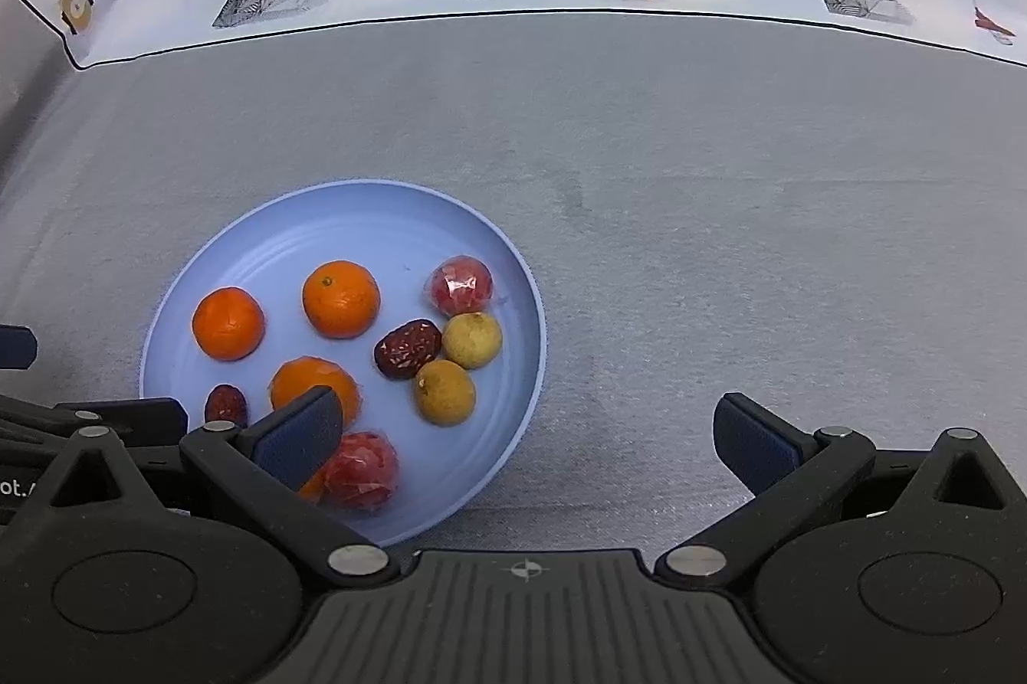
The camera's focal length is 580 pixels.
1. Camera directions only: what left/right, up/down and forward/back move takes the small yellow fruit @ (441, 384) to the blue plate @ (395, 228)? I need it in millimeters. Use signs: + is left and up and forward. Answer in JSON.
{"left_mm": 36, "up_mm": 69, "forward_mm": 71}
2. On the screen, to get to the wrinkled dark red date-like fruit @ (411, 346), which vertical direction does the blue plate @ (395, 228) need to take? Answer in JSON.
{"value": "down"}
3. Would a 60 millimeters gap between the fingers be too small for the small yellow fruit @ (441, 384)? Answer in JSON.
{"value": false}
